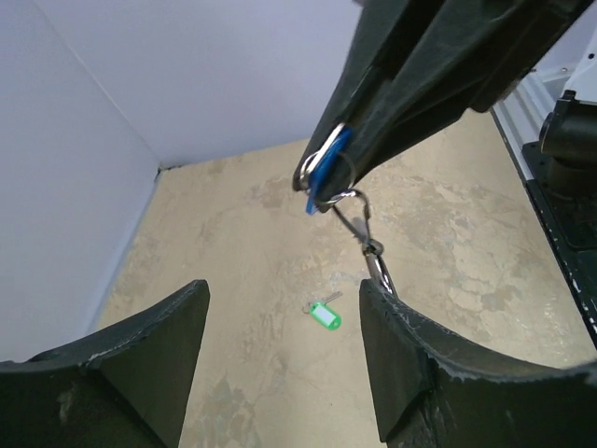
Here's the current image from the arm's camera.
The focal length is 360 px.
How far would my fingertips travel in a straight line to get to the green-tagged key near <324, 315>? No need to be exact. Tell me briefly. That's about 36 cm.
